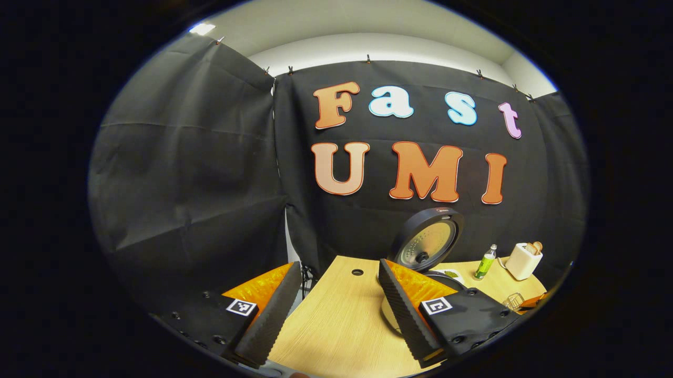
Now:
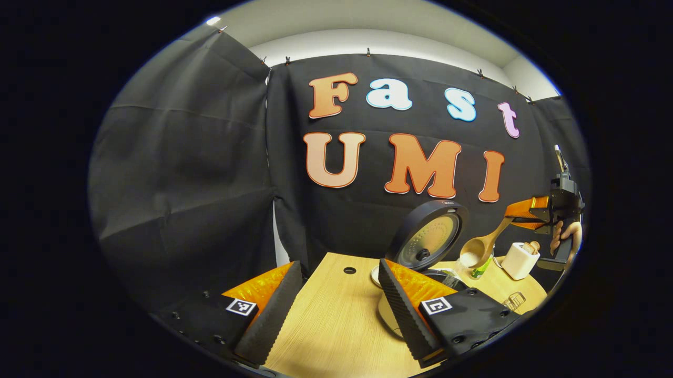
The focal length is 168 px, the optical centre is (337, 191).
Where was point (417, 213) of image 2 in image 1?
[415, 220]
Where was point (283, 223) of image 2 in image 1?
[295, 229]
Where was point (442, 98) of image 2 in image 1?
[443, 103]
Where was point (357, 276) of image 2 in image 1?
[364, 278]
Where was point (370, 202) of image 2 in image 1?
[376, 208]
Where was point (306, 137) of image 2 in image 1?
[313, 148]
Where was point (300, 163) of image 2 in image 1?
[309, 172]
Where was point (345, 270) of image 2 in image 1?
[353, 271]
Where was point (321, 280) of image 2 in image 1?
[330, 281]
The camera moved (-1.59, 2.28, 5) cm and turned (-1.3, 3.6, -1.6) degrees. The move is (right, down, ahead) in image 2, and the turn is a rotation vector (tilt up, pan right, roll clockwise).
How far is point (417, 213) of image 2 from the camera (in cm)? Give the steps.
Same point in image 1: (415, 220)
Lens distortion: too large to triangulate
Depth by eye: about 32.4 cm
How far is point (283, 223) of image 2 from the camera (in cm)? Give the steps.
Same point in image 1: (295, 229)
Lens distortion: too large to triangulate
Depth by eye: about 100.9 cm
